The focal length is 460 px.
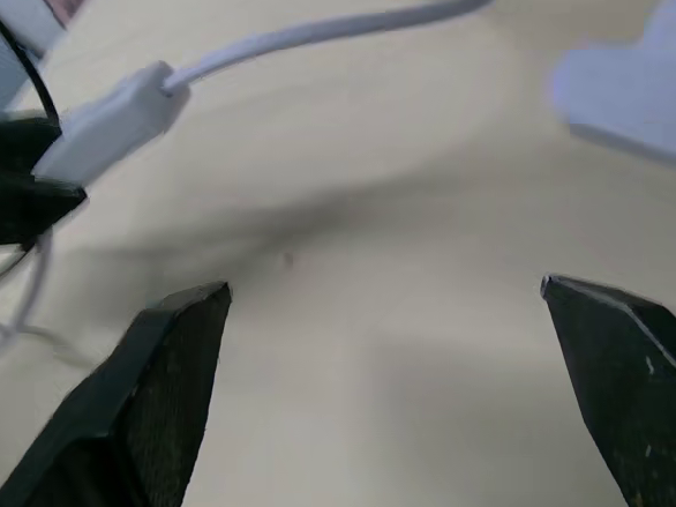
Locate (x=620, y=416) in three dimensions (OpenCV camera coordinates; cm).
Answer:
(4.6, 2.6, 7.2)

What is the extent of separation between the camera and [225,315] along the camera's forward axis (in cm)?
10.1

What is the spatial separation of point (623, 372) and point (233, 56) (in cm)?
13.3

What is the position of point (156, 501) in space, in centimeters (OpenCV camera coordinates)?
(-2.6, 3.5, 6.4)

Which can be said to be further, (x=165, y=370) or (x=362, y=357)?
(x=362, y=357)

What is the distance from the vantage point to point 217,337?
0.311ft

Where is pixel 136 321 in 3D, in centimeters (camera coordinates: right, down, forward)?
(-3.2, 1.1, 7.3)

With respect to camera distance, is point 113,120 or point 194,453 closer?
point 194,453

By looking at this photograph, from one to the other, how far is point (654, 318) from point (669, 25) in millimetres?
149

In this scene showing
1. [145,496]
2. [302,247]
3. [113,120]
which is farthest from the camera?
[302,247]

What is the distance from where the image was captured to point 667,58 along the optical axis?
6.11 inches

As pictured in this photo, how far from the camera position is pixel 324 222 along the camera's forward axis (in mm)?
202

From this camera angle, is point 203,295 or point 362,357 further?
point 362,357

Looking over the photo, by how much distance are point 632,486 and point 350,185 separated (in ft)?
0.51

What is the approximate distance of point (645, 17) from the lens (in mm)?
172

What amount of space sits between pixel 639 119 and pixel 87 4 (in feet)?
2.46

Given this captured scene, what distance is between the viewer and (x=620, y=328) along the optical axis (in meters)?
0.07

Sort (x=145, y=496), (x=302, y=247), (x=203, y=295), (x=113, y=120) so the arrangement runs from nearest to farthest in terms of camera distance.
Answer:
(x=145, y=496), (x=203, y=295), (x=113, y=120), (x=302, y=247)

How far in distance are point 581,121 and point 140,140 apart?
6.05 inches

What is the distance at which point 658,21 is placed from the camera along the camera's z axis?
0.545 feet

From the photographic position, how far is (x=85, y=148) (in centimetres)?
14.8

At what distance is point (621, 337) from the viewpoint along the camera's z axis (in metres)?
0.07

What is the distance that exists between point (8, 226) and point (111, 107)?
53 mm
